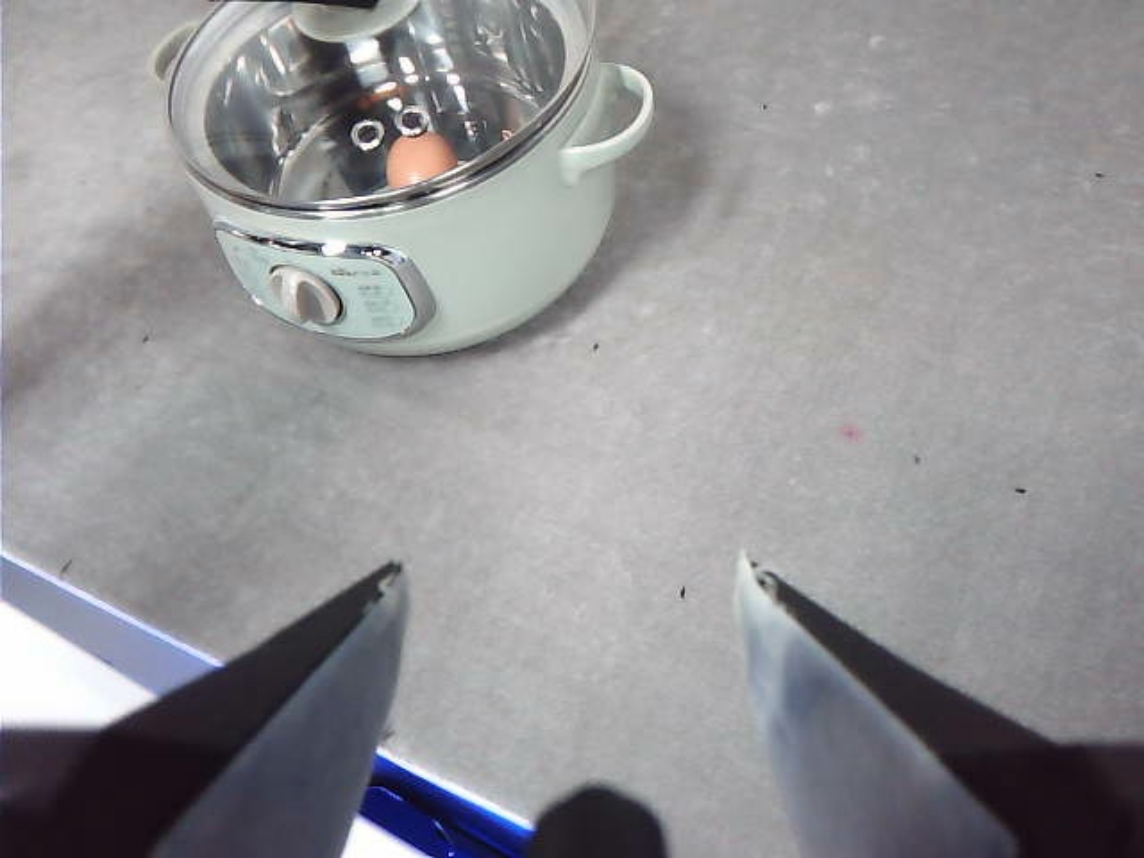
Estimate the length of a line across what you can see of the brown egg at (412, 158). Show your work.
Real size: about 4.1 cm
Opposite edges: (387, 166), (450, 147)
Size in the image = sqrt((450 - 387)^2 + (166 - 147)^2) = 66 px
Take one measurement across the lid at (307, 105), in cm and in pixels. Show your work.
Real size: about 21.7 cm
Opposite edges: (168, 107), (563, 103)
Size in the image = sqrt((563 - 168)^2 + (107 - 103)^2) = 395 px
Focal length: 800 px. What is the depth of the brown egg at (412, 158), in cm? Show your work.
Distance = focal length * real size / size in the image = 800 * 4.1 / 66 = 49.7 cm
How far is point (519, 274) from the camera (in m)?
0.443
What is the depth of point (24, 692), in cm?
41.7
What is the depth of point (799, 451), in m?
0.443
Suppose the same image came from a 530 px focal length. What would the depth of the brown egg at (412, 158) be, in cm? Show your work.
Distance = focal length * real size / size in the image = 530 * 4.1 / 66 = 32.9 cm
